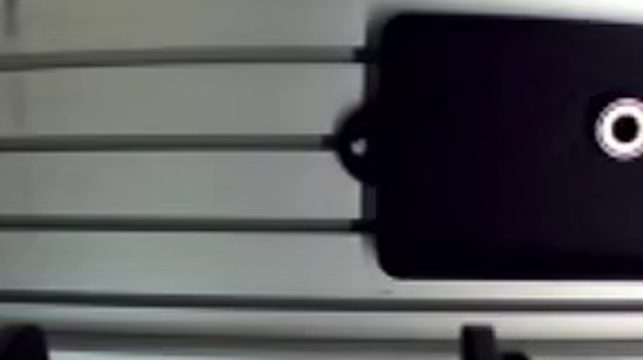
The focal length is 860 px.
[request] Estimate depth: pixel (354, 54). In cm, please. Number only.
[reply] 47.4
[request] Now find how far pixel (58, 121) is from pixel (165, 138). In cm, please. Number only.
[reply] 6.6
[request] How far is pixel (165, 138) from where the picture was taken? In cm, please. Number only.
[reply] 49.5
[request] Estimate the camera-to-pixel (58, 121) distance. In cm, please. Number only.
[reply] 49.0
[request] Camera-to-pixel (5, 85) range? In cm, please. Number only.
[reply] 48.6
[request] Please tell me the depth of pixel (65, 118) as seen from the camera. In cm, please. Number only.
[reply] 49.0
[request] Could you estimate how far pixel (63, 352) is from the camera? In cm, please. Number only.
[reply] 51.6
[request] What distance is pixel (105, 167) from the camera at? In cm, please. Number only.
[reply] 49.7
